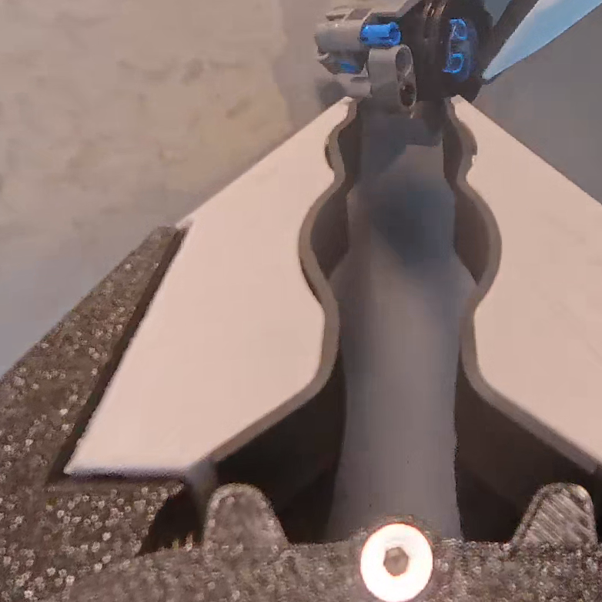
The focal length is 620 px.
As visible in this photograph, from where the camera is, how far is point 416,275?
0.173 m

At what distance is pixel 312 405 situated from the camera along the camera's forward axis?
0.245ft

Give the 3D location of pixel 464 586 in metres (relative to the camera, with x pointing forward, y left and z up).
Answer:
(0.055, -0.014, -0.023)

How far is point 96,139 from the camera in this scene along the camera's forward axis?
141mm

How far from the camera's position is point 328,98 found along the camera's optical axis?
0.544ft

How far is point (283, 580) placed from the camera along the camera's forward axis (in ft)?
0.190

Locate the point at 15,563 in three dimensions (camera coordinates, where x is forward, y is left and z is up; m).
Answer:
(0.067, 0.024, -0.022)

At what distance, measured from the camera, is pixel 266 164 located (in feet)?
0.364

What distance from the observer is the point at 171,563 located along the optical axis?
2.38 inches

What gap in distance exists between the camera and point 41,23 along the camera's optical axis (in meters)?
0.138

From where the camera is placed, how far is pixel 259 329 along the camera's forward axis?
0.083 meters

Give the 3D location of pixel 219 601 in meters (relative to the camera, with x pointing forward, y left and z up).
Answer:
(0.058, 0.005, -0.023)
